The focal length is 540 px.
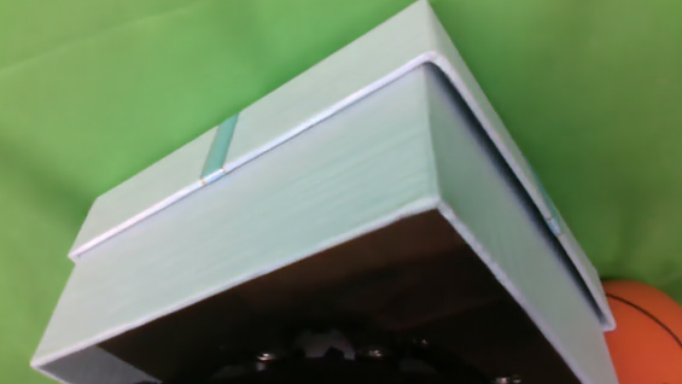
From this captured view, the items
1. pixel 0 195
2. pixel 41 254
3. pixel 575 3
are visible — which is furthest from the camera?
pixel 41 254

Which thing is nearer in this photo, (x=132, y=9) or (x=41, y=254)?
(x=132, y=9)

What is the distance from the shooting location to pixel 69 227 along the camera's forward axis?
8.97 inches

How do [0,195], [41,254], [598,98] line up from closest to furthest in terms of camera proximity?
[598,98] < [0,195] < [41,254]

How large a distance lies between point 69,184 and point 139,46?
73 millimetres

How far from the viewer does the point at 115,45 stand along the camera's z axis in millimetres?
169

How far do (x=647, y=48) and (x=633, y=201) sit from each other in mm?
68

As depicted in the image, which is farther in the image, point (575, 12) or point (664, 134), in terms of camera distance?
point (664, 134)

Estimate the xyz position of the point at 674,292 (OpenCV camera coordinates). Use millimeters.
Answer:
(152, 46, 253)

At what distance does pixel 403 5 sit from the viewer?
159 millimetres

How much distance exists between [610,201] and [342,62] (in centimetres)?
12.5

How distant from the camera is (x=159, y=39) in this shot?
0.168 m

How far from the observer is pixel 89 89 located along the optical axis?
0.180m

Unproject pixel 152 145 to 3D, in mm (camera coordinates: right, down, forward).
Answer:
(-68, -17, 196)

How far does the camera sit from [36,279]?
0.828 feet

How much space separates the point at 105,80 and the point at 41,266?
0.114 metres

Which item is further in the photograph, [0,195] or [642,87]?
[0,195]

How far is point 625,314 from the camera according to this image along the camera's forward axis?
233mm

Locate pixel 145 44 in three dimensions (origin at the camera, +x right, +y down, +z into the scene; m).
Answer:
(-0.061, -0.046, 0.169)

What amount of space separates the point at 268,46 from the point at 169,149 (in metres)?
0.057

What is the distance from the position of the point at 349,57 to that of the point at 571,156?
0.308ft

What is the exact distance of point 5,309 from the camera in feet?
0.886

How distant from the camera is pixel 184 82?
7.01 inches
